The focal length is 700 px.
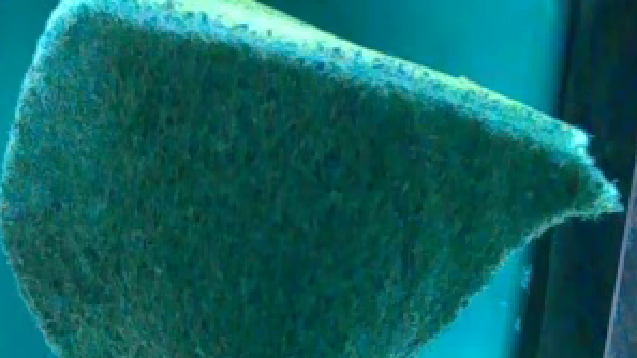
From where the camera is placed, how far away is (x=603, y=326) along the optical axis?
0.191 m

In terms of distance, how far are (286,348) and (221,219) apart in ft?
0.058

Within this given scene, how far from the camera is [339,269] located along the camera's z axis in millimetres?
85

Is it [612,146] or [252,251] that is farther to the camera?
[612,146]

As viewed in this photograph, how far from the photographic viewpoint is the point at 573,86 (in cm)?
22.2

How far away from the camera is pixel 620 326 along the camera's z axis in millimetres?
232

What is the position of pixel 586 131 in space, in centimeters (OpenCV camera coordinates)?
(7.7, -1.3, 21.2)

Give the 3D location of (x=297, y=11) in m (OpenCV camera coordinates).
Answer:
(-0.007, -0.049, 0.211)

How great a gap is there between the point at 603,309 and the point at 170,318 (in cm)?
14.2

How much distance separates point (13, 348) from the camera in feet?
0.613

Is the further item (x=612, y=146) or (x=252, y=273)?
(x=612, y=146)

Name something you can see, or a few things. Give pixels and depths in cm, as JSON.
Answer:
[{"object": "green sponge", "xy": [271, 236], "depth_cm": 8.5}]

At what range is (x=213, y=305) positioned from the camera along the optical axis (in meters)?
0.086

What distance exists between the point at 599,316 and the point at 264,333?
13.7 cm

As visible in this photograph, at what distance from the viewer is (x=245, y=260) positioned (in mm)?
85

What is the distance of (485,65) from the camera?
8.77 inches
